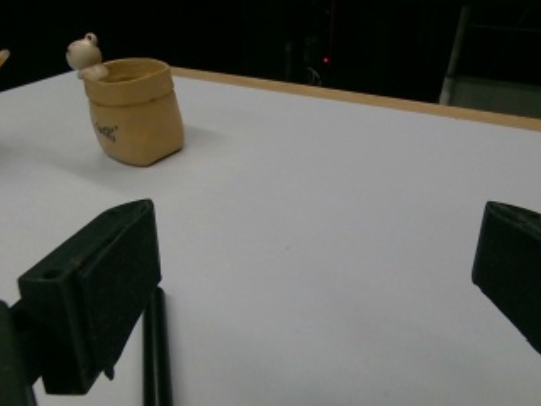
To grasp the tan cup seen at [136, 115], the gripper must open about 3.0 inches.
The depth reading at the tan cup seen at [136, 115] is 12.0 inches.
